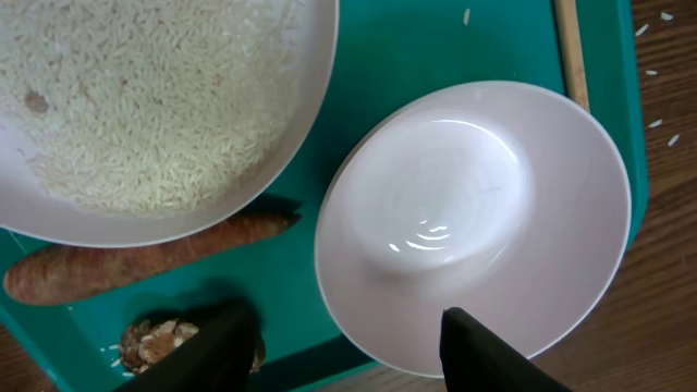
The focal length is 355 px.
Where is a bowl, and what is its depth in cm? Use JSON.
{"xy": [474, 223], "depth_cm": 17.6}
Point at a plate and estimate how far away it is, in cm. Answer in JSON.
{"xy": [153, 109], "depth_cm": 14.5}
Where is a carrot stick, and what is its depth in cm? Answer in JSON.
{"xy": [143, 258], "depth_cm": 15.1}
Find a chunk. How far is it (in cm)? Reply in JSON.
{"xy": [162, 340], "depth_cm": 17.0}
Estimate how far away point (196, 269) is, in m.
0.177
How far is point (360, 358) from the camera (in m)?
0.187
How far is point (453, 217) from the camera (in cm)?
17.5
